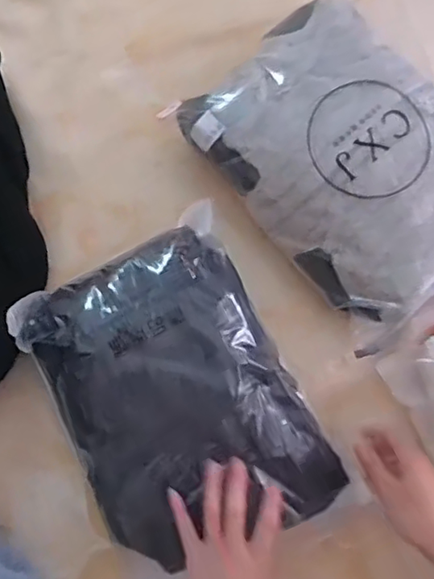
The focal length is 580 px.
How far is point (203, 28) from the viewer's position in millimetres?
757

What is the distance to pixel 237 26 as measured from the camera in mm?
759

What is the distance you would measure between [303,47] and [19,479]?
0.606m

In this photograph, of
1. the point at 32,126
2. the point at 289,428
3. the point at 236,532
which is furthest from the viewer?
the point at 32,126

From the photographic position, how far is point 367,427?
0.697 m

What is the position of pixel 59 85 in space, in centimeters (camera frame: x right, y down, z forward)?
(-21.3, -27.1, 73.7)

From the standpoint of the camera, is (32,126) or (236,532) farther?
(32,126)

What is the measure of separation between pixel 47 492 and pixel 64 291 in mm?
249

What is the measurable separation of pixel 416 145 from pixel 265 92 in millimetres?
173

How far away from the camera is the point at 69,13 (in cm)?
75.5

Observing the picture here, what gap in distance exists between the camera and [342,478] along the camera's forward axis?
2.157 ft

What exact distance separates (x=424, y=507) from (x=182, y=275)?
31.7 centimetres

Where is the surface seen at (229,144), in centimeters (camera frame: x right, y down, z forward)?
(0.9, -16.4, 65.6)

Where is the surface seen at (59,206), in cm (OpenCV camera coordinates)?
(-20.4, -10.6, 71.3)

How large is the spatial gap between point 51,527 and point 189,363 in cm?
27.0

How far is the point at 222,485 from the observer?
0.577 meters

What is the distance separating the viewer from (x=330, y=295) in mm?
681

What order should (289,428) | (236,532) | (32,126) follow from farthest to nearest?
(32,126), (289,428), (236,532)

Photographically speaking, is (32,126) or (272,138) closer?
(272,138)

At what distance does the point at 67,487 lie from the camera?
2.232 feet

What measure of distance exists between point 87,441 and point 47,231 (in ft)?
0.871

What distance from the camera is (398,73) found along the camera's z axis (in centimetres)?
67.5

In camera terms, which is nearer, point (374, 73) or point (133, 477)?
point (133, 477)
